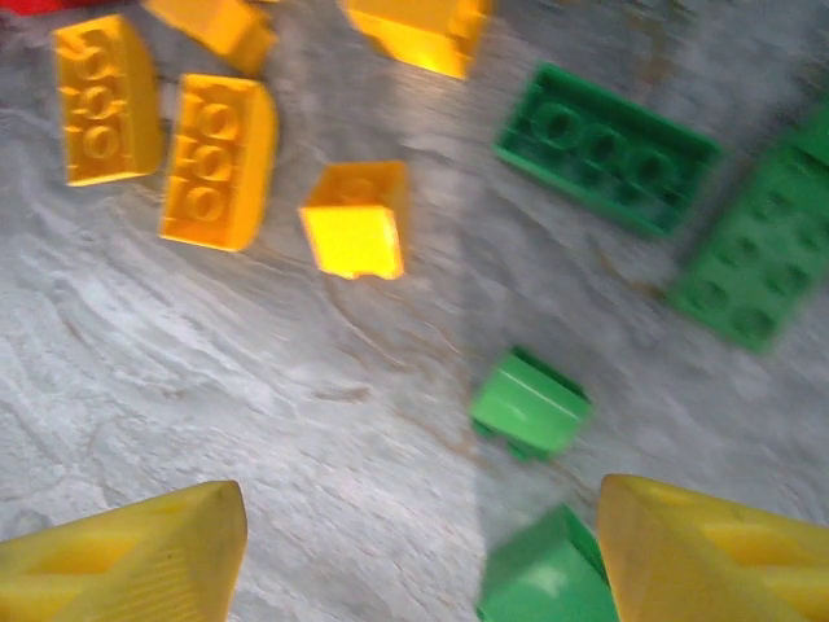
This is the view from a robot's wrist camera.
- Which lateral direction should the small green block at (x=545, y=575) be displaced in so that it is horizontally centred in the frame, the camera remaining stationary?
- Left
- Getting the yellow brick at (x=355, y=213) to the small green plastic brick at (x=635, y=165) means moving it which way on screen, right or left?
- Right
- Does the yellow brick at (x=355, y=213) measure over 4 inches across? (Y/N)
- N
